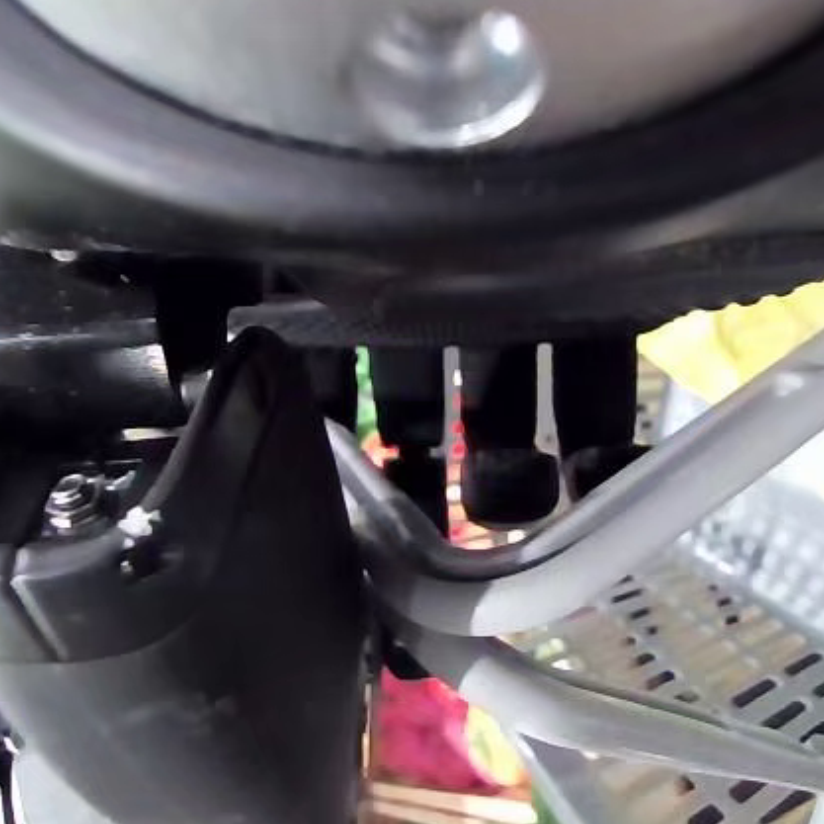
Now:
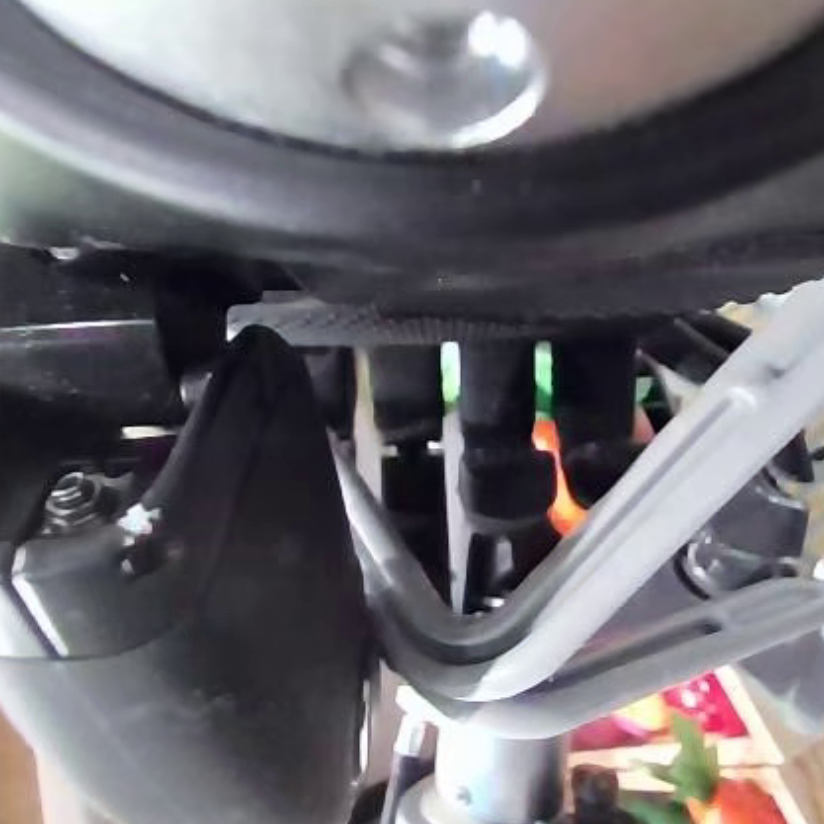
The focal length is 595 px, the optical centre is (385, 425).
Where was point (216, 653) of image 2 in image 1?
on the gripper
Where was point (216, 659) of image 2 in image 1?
on the gripper
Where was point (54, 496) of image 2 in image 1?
on the gripper
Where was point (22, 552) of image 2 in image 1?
on the gripper
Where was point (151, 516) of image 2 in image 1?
on the gripper
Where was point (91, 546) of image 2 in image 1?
on the gripper
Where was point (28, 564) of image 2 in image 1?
on the gripper
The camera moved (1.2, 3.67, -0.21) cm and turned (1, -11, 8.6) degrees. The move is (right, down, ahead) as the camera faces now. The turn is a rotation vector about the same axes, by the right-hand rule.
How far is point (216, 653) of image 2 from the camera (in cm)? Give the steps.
Match in image 1: it moves with the camera, so can't triangulate
Estimated depth ≈ 5.5 cm
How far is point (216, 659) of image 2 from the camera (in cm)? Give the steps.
Match in image 1: it moves with the camera, so can't triangulate
Estimated depth ≈ 5.6 cm
